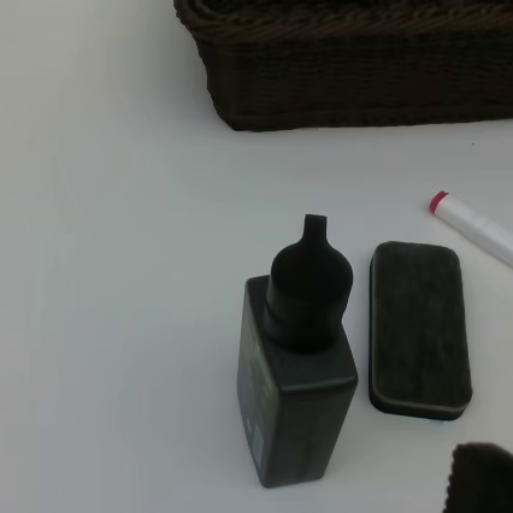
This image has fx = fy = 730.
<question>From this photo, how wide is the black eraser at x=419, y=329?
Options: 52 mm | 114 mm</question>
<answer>52 mm</answer>
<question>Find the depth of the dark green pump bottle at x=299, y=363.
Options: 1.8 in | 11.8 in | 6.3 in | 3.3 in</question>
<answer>11.8 in</answer>
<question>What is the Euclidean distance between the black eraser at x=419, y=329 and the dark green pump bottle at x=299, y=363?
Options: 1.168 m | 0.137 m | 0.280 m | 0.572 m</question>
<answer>0.137 m</answer>
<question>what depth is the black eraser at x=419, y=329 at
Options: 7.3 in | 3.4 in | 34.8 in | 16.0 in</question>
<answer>16.0 in</answer>
